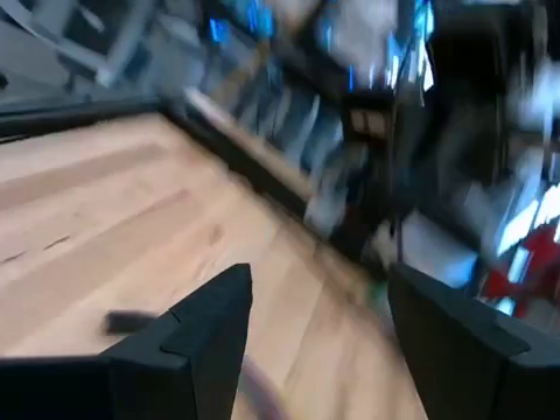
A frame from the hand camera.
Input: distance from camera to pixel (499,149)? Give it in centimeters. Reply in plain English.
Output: Measured from the camera, pixel (499,149) is 25.1 cm away.
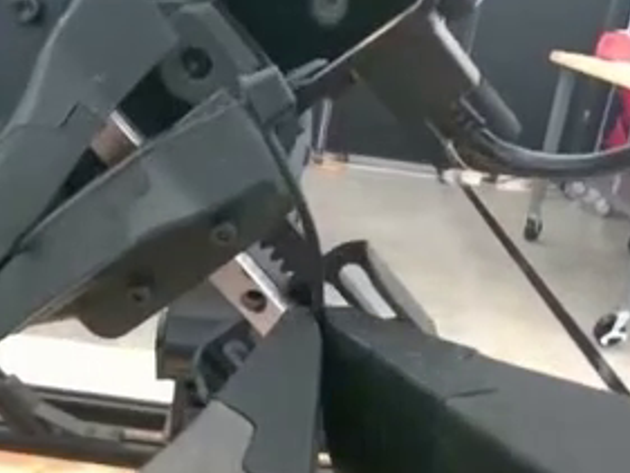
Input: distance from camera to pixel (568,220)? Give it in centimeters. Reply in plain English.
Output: Measured from the camera, pixel (568,220) is 438.4 cm away.
